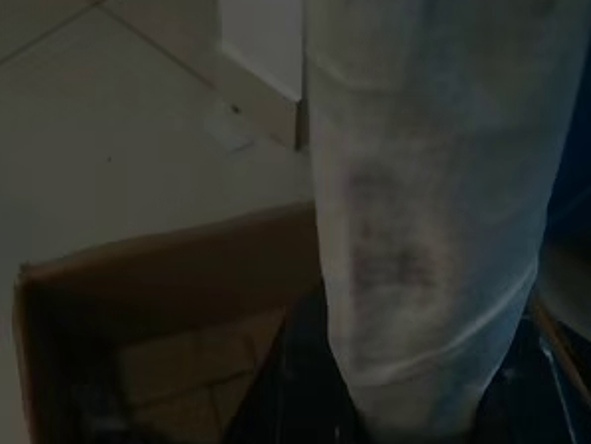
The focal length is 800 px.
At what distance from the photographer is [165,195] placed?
0.900m

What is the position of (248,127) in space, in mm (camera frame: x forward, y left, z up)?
(957, 54, 112)

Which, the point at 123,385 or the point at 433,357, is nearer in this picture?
the point at 433,357

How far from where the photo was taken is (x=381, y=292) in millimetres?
63

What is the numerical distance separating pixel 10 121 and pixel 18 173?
76 millimetres

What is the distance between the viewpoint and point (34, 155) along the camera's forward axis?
36.30 inches

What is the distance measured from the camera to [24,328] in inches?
25.43

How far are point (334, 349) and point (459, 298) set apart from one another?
0.012 meters

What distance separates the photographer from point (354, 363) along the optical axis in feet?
0.224

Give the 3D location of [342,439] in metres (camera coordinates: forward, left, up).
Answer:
(0.063, -0.004, -0.018)

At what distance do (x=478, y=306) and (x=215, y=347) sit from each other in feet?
2.450

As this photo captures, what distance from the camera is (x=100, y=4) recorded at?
105.5cm

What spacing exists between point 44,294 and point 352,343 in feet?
2.150

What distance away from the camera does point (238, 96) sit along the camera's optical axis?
3.121 feet

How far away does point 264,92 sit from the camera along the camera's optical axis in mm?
907

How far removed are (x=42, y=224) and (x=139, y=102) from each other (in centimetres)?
19.5

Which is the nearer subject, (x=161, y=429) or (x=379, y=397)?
(x=379, y=397)

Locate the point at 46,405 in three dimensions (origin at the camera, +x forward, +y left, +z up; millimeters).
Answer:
(639, 197, -146)

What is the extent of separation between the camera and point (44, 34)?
1023 millimetres

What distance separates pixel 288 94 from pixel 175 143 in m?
0.153
